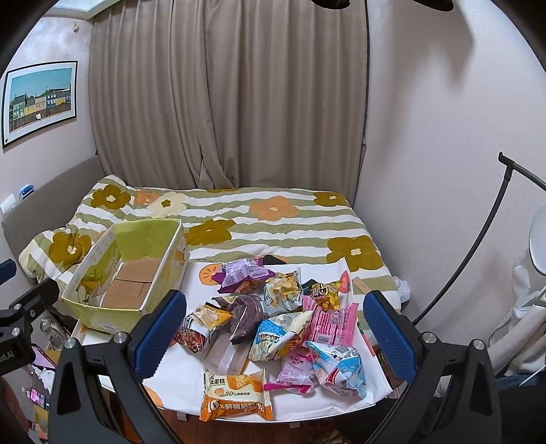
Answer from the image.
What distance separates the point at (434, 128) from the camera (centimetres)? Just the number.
63
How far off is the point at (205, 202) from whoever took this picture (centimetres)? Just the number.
133
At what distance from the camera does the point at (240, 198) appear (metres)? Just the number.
1.36
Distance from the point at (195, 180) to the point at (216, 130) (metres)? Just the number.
0.45
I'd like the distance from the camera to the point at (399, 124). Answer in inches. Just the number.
35
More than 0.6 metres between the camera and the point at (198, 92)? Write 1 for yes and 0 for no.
1
